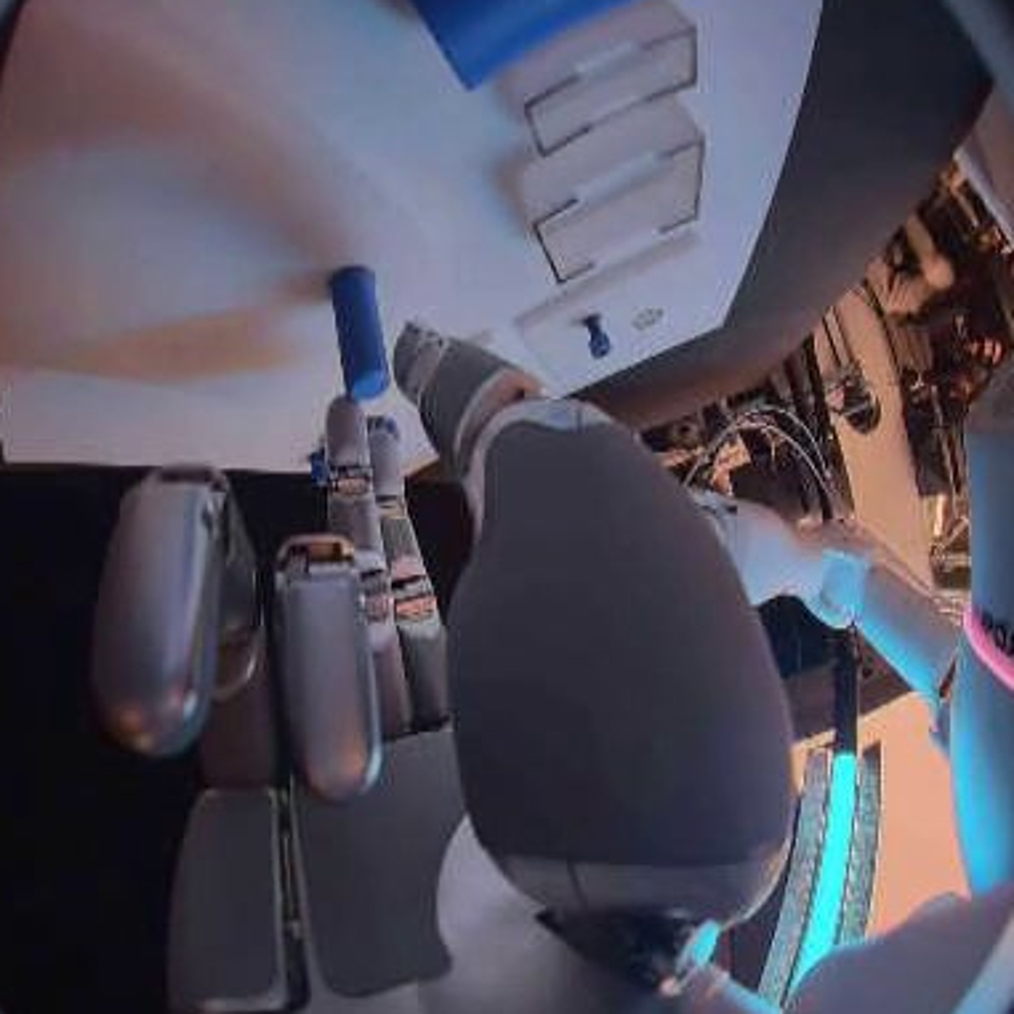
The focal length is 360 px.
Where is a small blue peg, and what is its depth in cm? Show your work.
Pixel: (355, 328)
Edges: (349, 266), (369, 400)
Span in pixels = √((369 − 349)² + (400 − 266)²) = 135 px
Physical span ≈ 4.6 cm
Depth = focal length × physical span / span in pixels = 360 × 4.6 / 135 = 12.3 cm
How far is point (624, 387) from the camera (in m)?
0.383
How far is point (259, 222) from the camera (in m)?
0.090
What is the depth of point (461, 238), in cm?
13.1
